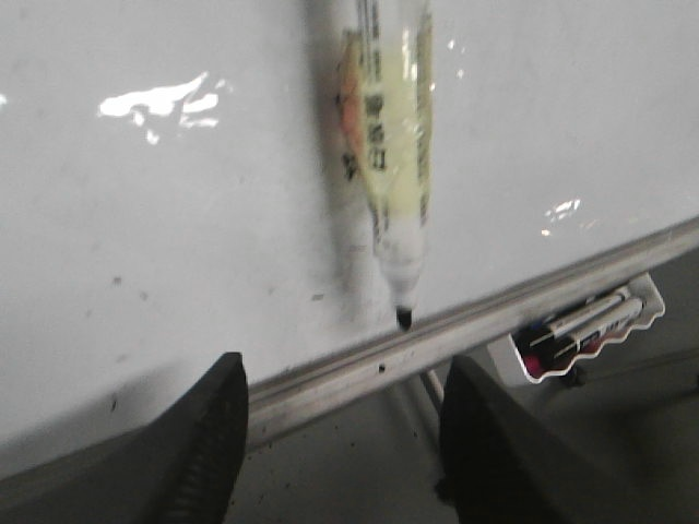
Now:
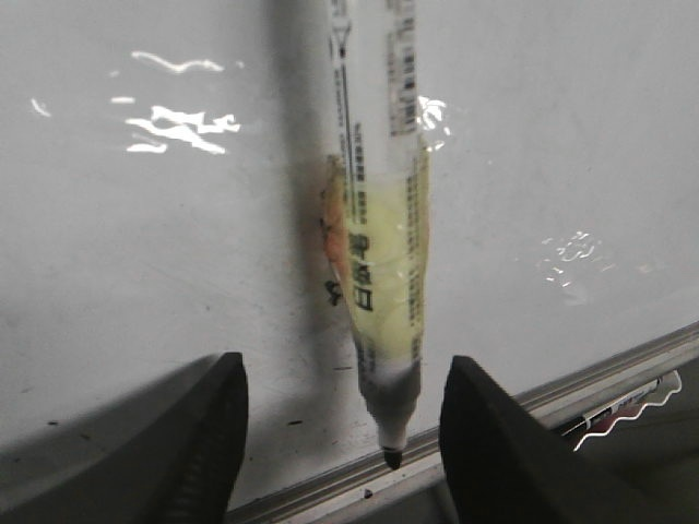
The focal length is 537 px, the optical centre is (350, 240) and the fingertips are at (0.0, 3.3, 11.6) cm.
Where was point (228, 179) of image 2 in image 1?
[257, 53]
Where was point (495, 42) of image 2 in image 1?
out of view
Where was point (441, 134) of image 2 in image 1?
[442, 19]
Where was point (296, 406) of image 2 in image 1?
[318, 282]
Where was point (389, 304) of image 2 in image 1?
[400, 161]
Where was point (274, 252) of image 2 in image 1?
[296, 129]
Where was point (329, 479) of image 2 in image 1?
[348, 354]
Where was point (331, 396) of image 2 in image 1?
[348, 274]
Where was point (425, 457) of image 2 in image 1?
[431, 338]
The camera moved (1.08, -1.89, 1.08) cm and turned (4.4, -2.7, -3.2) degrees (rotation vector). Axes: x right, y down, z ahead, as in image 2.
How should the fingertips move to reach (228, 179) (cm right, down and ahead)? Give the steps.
In image 1: (257, 53)
Lens distortion: small
Corrected for the turn = (257, 53) rotated by (-4.4, 2.7, 3.2) degrees = (294, 95)
Shift in y = 95 − 179 = -84 px
Pixels from centre = 95 − 240 = -145 px
Depth = (focal length × move down − pixels from centre × move ahead) ÷ shift = (537 × (-1.89) − (-145) × 1.08) ÷ (-84) = (-1014.93 − (-156.6)) ÷ (-84) = -858.33 ÷ (-84) = 10.2 cm
Right of the camera = (x − centre x) × depth ÷ focal length = (228 − 350) × 10.2 ÷ 537 = -2.3 cm
Down from the camera = (y − centre y) × depth ÷ focal length = (179 − 240) × 10.2 ÷ 537 = -1.2 cm
Offset = (right, down, depth) − fingertips = (-2.3, -1.2, 10.2) − (0.0, 3.3, 11.6) = (-2.3, -4.5, -1.4) cm
Would closing now pinch that exact spot? no
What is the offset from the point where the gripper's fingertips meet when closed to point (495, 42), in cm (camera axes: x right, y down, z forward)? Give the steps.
In image 1: out of view, so can't triangulate
Depth by eye ≈ 13.4 cm
Right of the camera = (x − centre x) × depth ÷ focal length = (495 − 350) × 13.4 ÷ 537 = 3.6 cm
Down from the camera = (y − centre y) × depth ÷ focal length = (42 − 240) × 13.4 ÷ 537 = -4.9 cm
Offset = (right, down, depth) − fingertips = (3.6, -4.9, 13.4) − (0.0, 3.3, 11.6) = (3.6, -8.2, 1.8) cm
Would closing now pinch that exact spot? no
